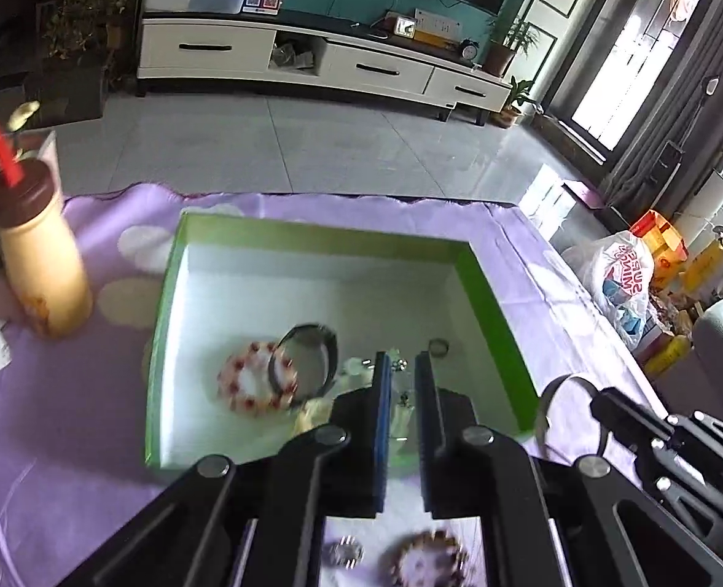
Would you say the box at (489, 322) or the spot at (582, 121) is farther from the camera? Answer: the spot at (582, 121)
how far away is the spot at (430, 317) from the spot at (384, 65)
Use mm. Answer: 1651 millimeters
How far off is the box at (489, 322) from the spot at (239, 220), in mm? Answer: 237 millimeters
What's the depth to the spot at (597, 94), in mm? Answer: 2184 millimeters
